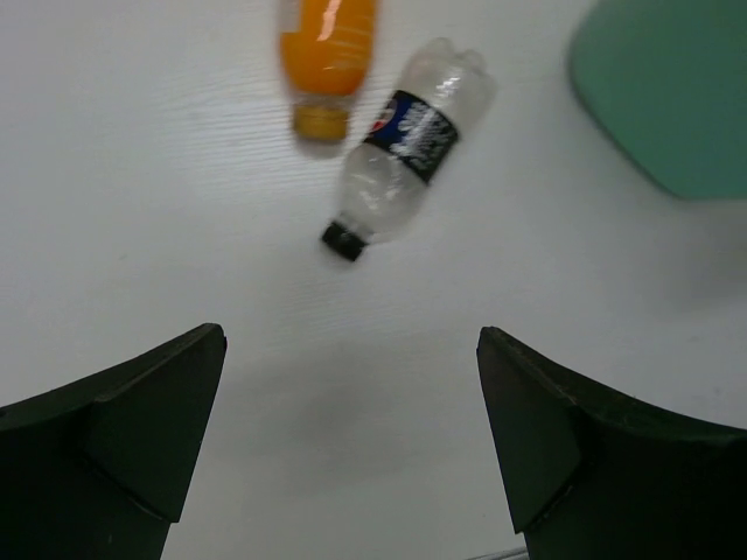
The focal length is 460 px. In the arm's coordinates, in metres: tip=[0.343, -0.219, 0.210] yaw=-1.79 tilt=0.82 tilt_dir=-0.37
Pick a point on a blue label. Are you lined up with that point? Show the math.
Blue label: pixel (413, 131)
Spot straight below the gripper: (317, 285)
Error right in the picture ~ 0.057 m
Error up in the picture ~ 0.100 m
Picture right, in the arm's axes = (cos(yaw), sin(yaw)) = (cos(-1.79), sin(-1.79)) = (-0.217, -0.976)
Picture up, in the arm's axes = (-sin(yaw), cos(yaw)) = (0.976, -0.217)
Move = error right * picture right + error up * picture up = 0.057 * (-0.217, -0.976) + 0.100 * (0.976, -0.217) = (0.085, -0.077) m
New position = tip + move = (0.343, -0.219) + (0.085, -0.077) = (0.428, -0.296) m
Length of the move = sqrt(0.085**2 + (-0.077)**2) = 0.115 m
Lined up (within 0.02 m)? 0.115 >= 0.02, so no
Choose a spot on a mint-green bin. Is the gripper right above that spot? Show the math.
Mint-green bin: pixel (657, 64)
Spot straight below the gripper: (317, 285)
Error right in the picture ~ 0.192 m
Error up in the picture ~ 0.134 m
Picture right, in the arm's axes = (cos(yaw), sin(yaw)) = (cos(-1.79), sin(-1.79)) = (-0.217, -0.976)
Picture up, in the arm's axes = (-sin(yaw), cos(yaw)) = (0.976, -0.217)
Move = error right * picture right + error up * picture up = 0.192 * (-0.217, -0.976) + 0.134 * (0.976, -0.217) = (0.089, -0.216) m
New position = tip + move = (0.343, -0.219) + (0.089, -0.216) = (0.432, -0.435) m
Length of the move = sqrt(0.089**2 + (-0.216)**2) = 0.234 m
Lined up (within 0.02 m)? 0.234 >= 0.02, so no
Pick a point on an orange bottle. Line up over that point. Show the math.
Orange bottle: pixel (325, 34)
Spot straight below the gripper: (317, 285)
Error right in the picture ~ 0.002 m
Error up in the picture ~ 0.153 m
Picture right, in the arm's axes = (cos(yaw), sin(yaw)) = (cos(-1.79), sin(-1.79)) = (-0.217, -0.976)
Picture up, in the arm's axes = (-sin(yaw), cos(yaw)) = (0.976, -0.217)
Move = error right * picture right + error up * picture up = 0.002 * (-0.217, -0.976) + 0.153 * (0.976, -0.217) = (0.149, -0.035) m
New position = tip + move = (0.343, -0.219) + (0.149, -0.035) = (0.492, -0.254) m
Length of the move = sqrt(0.149**2 + (-0.035)**2) = 0.153 m
Lined up to begin with (within 0.02 m)? 0.153 >= 0.02, so no
